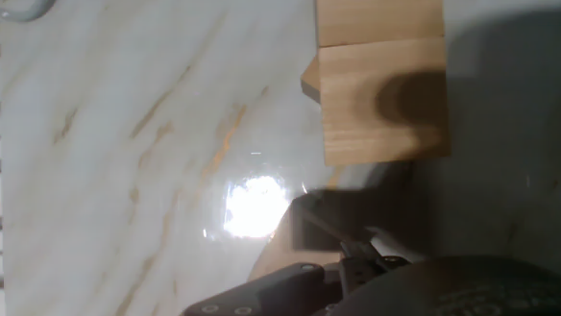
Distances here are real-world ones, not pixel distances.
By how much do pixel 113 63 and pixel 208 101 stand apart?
0.265 feet

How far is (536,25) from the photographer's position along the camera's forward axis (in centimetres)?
32.4

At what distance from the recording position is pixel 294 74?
333 millimetres

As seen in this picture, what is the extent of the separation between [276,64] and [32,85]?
0.633 feet

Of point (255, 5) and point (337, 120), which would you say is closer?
point (337, 120)

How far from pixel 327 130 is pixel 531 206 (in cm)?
20.0

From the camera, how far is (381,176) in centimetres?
32.7

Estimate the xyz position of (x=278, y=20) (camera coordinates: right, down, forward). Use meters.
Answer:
(-0.002, -0.106, 0.335)

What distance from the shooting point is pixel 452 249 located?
323 mm

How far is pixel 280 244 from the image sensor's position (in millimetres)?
330

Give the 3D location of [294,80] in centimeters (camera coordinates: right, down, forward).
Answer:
(1.1, -6.0, 33.3)

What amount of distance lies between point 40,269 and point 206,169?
0.149 metres

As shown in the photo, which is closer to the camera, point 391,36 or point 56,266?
point 391,36

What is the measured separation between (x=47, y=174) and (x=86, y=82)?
0.256ft

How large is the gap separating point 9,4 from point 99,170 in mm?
152

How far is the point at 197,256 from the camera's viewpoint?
333 millimetres

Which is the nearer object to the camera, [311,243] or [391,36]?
[391,36]

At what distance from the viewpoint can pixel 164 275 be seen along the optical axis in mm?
333

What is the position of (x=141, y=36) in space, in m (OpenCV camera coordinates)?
(-0.108, -0.095, 0.341)

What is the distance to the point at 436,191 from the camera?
1.066ft

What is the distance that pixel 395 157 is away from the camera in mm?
212
